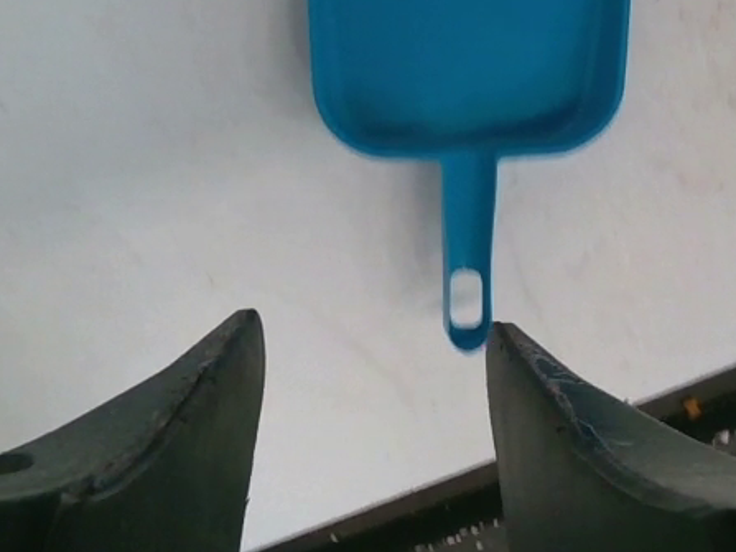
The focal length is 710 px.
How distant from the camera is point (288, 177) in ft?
0.944

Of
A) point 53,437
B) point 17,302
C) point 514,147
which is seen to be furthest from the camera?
point 17,302

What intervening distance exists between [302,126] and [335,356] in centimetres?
9.7

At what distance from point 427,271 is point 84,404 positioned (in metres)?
0.158

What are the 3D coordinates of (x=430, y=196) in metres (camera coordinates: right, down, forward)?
(0.026, -0.033, 0.290)

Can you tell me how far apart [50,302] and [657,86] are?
0.266m

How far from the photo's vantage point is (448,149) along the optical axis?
0.901ft

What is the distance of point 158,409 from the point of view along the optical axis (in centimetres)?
9.5

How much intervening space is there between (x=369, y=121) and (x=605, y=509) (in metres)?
0.230

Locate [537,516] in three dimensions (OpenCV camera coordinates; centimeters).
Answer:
(2.4, 3.4, 10.1)

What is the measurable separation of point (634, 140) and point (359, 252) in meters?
0.122

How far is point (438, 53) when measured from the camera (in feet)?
0.913

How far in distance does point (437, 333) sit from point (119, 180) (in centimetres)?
14.6

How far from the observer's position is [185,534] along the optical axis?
0.094 m

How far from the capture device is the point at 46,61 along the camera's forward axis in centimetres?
27.8

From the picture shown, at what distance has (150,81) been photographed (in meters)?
0.280

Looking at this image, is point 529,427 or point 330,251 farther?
point 330,251

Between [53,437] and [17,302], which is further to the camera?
[17,302]

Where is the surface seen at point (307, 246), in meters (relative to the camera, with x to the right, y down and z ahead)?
(-0.025, -0.012, 0.293)

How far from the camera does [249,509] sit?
317 mm

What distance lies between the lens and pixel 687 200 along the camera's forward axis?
29.1 centimetres

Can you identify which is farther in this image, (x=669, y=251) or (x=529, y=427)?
(x=669, y=251)

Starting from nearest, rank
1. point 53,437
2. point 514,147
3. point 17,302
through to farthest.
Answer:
point 53,437
point 514,147
point 17,302
